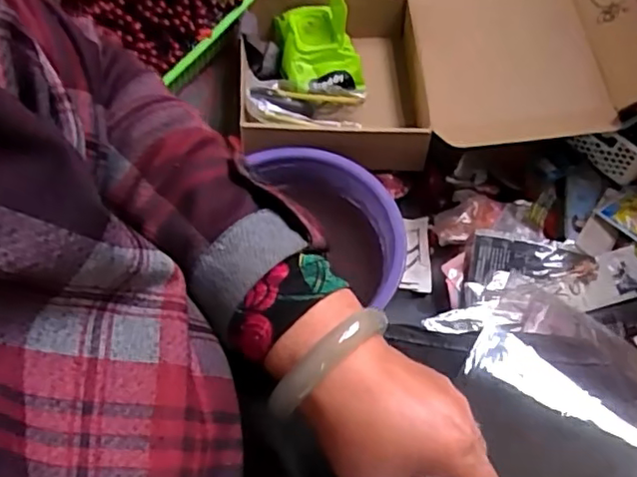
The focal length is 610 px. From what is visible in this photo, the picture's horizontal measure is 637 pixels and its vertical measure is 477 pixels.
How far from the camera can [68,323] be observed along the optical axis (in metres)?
0.22

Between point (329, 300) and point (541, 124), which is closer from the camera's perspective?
point (329, 300)

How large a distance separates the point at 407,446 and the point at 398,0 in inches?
36.92

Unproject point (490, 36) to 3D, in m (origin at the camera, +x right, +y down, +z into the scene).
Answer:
(0.295, -0.341, 1.042)

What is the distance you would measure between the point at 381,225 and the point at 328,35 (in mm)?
349

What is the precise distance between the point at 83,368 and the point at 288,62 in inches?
33.34

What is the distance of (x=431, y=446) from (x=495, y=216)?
0.63 metres

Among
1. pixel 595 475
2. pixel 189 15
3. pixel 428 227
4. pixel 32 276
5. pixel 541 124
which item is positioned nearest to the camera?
pixel 32 276

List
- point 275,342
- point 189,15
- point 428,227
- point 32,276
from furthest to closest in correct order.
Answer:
point 189,15 > point 428,227 > point 275,342 > point 32,276

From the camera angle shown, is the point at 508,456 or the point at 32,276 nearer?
the point at 32,276

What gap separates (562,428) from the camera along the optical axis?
0.35m

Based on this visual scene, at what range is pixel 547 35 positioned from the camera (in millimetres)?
989

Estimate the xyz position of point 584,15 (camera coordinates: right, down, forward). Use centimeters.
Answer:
(41.3, -34.4, 93.5)

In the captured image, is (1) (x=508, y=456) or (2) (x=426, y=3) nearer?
(1) (x=508, y=456)

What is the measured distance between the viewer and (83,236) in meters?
0.20

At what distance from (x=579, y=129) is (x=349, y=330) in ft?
2.02

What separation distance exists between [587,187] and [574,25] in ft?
0.85

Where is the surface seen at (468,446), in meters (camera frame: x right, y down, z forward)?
(0.071, 0.098, 0.274)

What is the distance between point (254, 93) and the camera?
0.95 m

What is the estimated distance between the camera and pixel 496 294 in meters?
0.77

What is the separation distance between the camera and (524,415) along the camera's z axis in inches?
13.74

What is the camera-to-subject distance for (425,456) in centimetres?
27.3

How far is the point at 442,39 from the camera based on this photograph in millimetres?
1085
